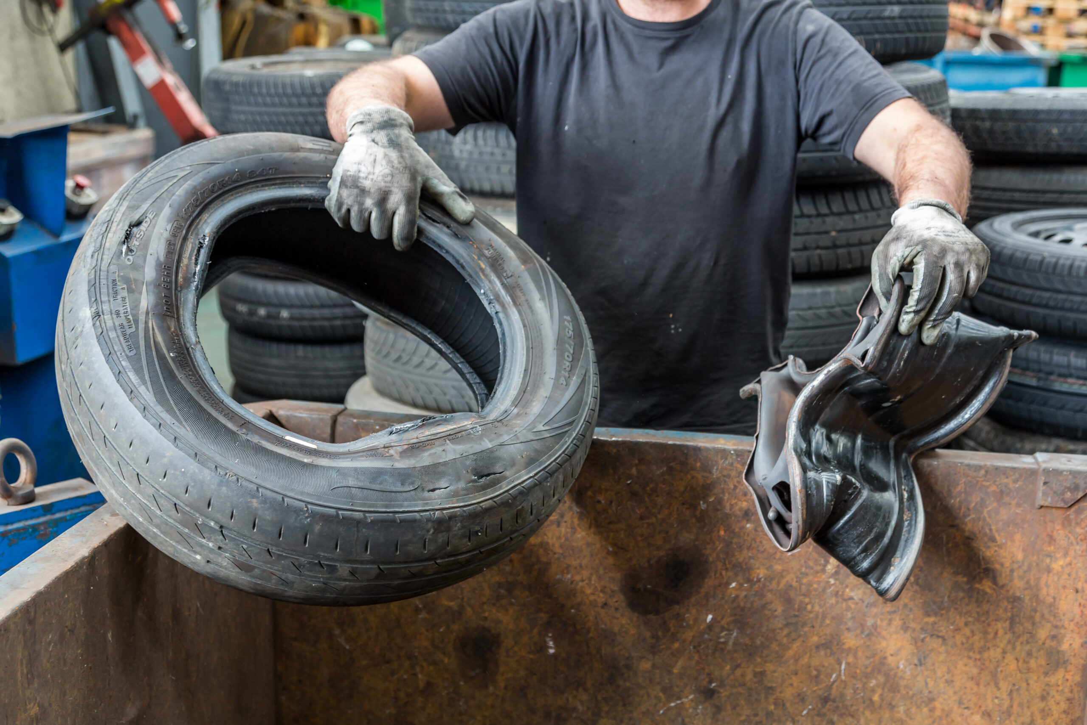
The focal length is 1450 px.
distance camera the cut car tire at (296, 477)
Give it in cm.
150.1 cm.
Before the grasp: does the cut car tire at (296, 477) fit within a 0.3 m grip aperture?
No.
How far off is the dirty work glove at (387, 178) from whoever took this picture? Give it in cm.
176.9 cm.
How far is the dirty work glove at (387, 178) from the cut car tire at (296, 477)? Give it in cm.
44.0 cm.
